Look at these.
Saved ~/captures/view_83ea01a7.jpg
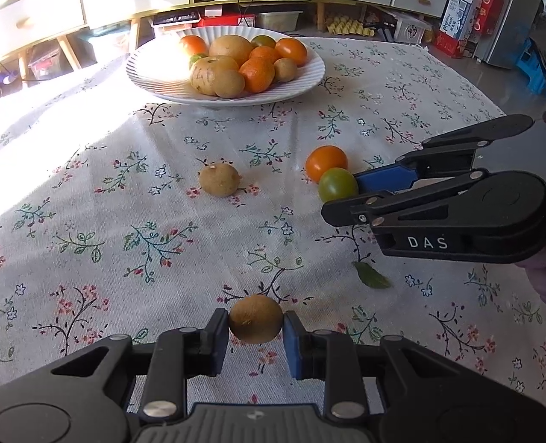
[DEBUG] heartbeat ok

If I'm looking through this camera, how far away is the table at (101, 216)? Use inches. That's 8.0 inches.
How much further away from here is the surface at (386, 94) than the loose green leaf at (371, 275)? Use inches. The gap is 6.4 inches.
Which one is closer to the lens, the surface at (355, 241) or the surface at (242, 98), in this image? Pretty sure it's the surface at (355, 241).
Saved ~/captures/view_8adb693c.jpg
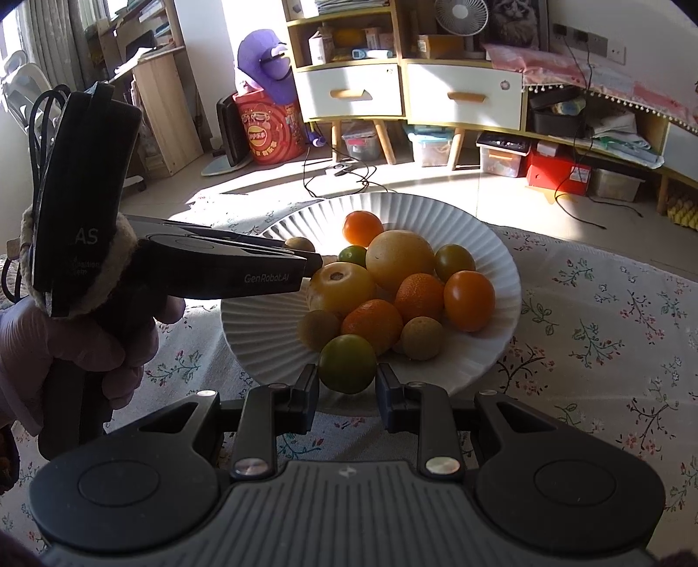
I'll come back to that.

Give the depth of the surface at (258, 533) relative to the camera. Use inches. Around 1.4 inches.
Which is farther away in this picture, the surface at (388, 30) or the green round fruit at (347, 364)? It's the surface at (388, 30).
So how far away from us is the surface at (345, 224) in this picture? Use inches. It's roughly 10.0 inches from the lens.
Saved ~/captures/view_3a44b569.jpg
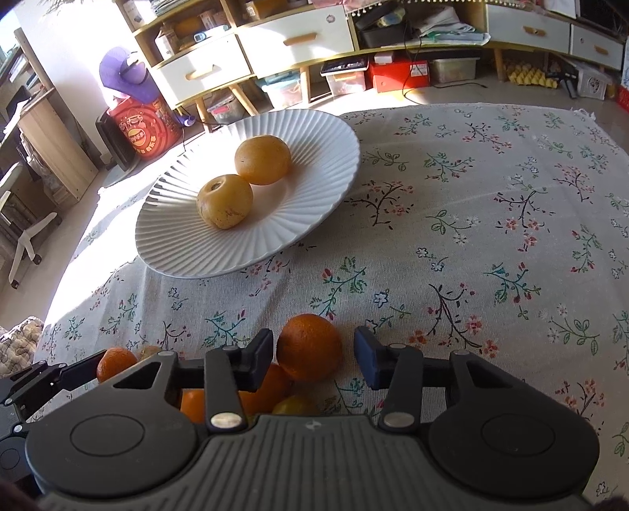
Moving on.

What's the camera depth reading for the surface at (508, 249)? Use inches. Maybe 6.6 inches.
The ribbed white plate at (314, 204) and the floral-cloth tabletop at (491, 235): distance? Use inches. Around 5.0 inches.
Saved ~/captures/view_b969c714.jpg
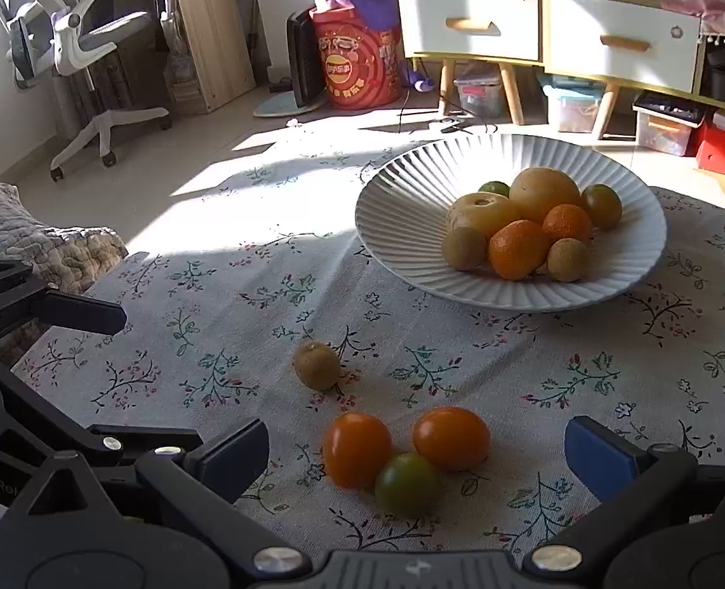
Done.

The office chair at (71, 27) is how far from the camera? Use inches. Roughly 45.6 inches.
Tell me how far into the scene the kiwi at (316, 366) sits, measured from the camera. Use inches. Around 9.7 inches.
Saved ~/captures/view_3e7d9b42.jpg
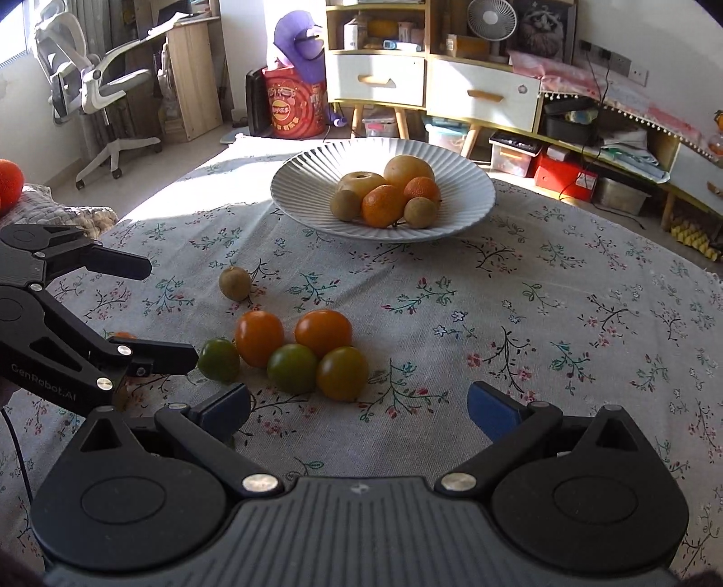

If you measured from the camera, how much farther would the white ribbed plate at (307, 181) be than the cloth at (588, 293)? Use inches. The white ribbed plate at (307, 181) is farther by 3.1 inches.
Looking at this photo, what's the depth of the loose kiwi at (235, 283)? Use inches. Somewhere near 9.1 inches.
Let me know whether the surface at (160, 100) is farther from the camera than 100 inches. No.
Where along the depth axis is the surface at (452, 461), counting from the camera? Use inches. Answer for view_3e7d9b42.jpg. The surface at (452, 461) sits about 6.2 inches away.
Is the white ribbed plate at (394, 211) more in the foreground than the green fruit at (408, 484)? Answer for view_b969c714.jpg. No.
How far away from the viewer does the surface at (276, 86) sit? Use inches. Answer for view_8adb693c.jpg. The depth is 40.4 inches.
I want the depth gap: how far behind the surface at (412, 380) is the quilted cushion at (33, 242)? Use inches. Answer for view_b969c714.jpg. Around 5.3 inches deeper.
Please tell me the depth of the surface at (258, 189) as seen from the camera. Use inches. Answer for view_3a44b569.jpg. It's 10.2 inches away.
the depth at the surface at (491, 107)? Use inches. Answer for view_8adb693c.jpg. Approximately 31.5 inches.
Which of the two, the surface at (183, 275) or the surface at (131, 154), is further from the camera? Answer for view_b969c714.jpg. The surface at (131, 154) is deeper.
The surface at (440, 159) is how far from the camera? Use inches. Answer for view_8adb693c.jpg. Somewhere near 41.2 inches.
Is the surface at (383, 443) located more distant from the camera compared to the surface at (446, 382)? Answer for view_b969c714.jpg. No.
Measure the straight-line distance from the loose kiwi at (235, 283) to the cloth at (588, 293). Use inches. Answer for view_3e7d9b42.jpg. About 11.2 inches, straight-line.
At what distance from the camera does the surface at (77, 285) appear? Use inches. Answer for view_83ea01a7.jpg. Depth: 6.7 inches.
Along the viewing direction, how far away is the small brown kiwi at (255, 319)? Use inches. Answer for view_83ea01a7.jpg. About 5.4 inches from the camera.
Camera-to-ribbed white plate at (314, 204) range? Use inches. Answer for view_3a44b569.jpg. Looks like 7.8 inches.
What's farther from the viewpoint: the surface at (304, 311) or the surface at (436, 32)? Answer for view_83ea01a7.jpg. The surface at (436, 32) is further away.
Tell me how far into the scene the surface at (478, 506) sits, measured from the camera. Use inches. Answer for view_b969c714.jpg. It's roughly 7.5 inches from the lens.
